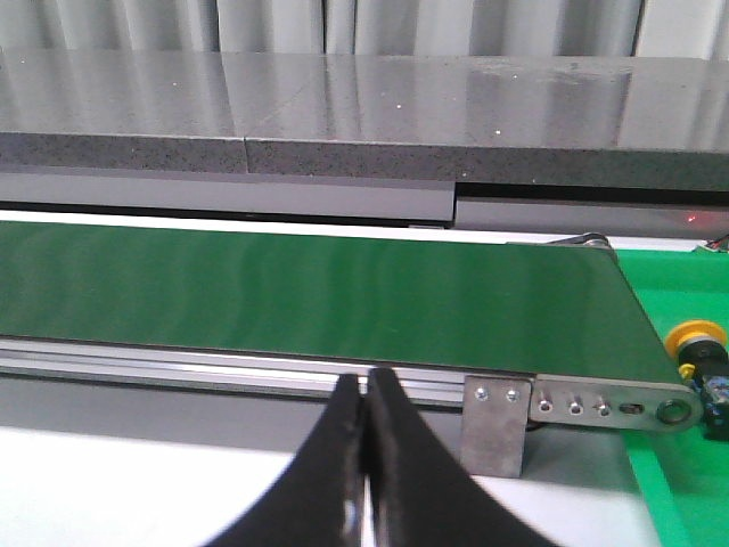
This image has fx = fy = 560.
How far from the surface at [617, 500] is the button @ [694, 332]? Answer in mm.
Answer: Somewhere around 142 millimeters.
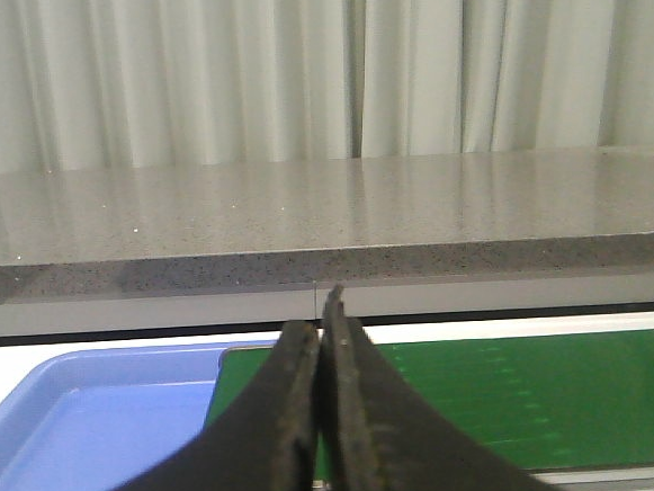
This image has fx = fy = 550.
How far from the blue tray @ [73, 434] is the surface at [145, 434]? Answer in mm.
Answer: Somewhere around 61 millimeters.
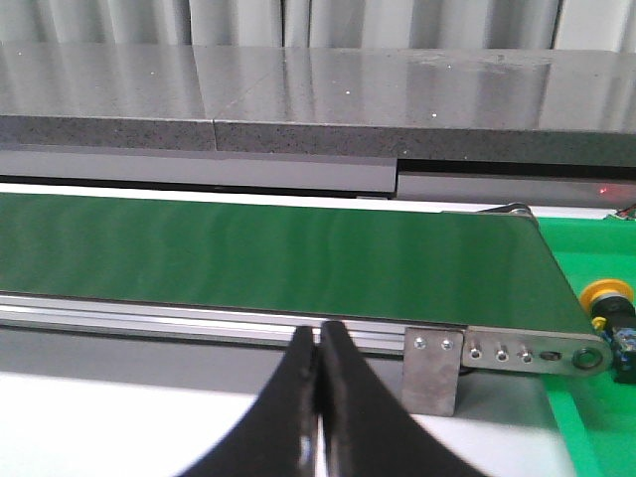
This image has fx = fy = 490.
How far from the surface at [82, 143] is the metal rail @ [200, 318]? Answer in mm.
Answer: Somewhere around 408 millimeters.
